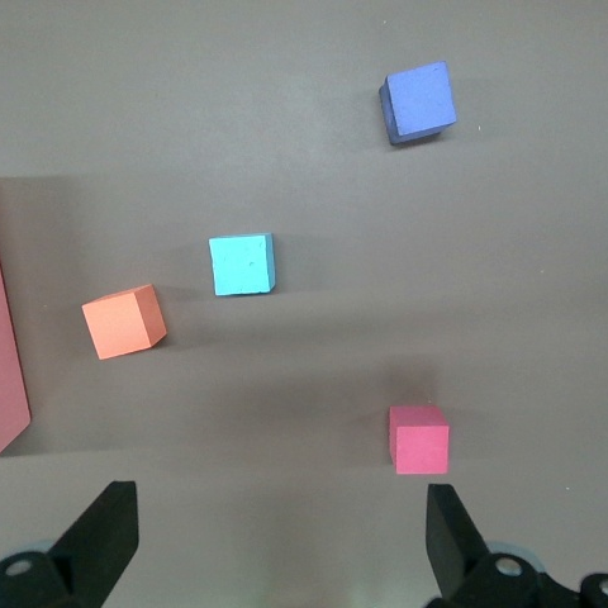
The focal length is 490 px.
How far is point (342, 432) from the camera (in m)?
0.610
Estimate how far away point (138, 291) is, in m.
0.531
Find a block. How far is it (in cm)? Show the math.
Position in the image: (417, 95)
Edges: (410, 70), (426, 136)
Size in the image = √((426 − 410)² + (136 − 70)²) = 68 px
True size ≈ 6.4 cm
Distance from the camera = focal length × true size / size in the image = 490 × 6.4 / 68 = 46.1 cm
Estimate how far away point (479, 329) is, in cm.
58.5
